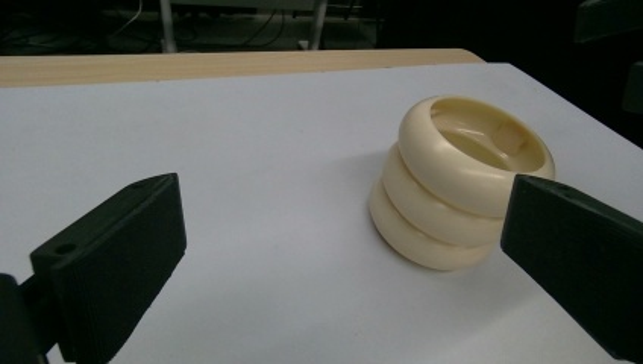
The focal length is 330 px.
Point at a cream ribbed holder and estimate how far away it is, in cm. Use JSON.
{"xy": [452, 184], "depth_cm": 19.2}
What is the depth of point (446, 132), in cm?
25.2
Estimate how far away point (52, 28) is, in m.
1.346
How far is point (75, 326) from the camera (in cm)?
5.5
